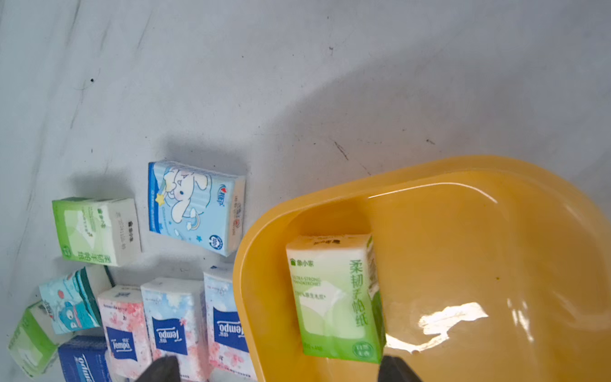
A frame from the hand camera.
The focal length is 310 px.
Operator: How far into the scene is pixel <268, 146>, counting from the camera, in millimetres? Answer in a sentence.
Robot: Pixel <268, 146> sits 215 millimetres from the camera.
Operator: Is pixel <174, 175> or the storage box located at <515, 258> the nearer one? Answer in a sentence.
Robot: Of the two, pixel <174, 175> and the storage box located at <515, 258>, the one nearest the camera is the storage box located at <515, 258>.
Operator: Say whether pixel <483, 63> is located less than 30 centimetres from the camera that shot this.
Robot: yes
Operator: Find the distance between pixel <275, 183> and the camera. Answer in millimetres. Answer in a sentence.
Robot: Pixel <275, 183> appears at a camera distance of 219 millimetres.
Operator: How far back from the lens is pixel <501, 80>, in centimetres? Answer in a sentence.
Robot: In camera coordinates, pixel <501, 80> has a depth of 17.4 centimetres.
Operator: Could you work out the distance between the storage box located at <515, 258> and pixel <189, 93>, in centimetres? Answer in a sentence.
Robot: The Euclidean distance from the storage box located at <515, 258> to pixel <189, 93> measures 23.4 centimetres.
